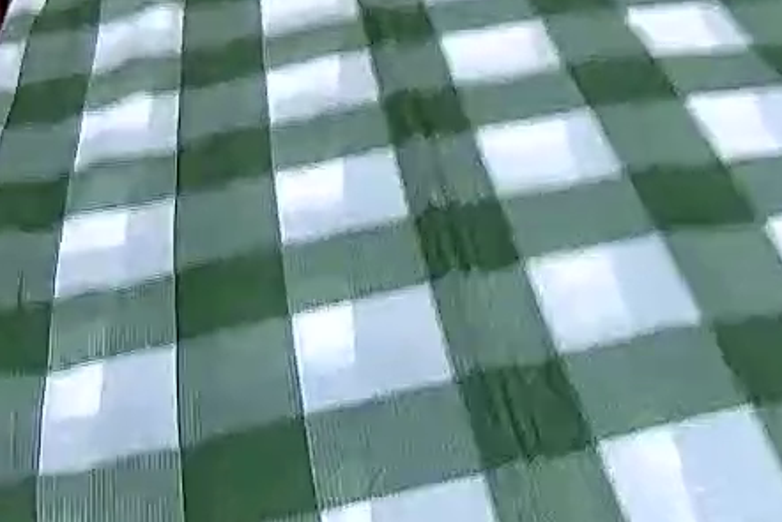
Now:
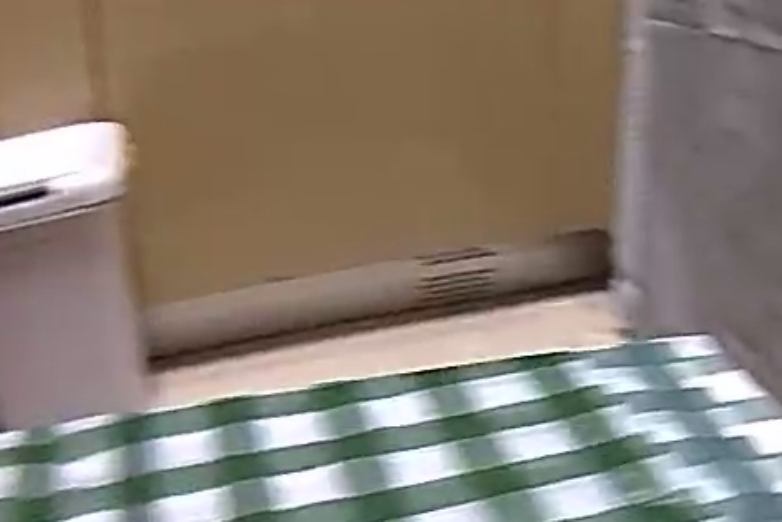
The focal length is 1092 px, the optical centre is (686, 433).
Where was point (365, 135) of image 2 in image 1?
out of view
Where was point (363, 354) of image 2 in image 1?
out of view
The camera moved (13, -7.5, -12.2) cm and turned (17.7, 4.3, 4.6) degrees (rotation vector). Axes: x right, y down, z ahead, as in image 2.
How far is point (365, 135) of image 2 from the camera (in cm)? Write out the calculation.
Same point in image 1: out of view, so can't triangulate
Depth ≈ 121.6 cm
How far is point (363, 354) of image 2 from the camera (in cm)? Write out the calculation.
Same point in image 1: out of view, so can't triangulate
Depth ≈ 129.7 cm
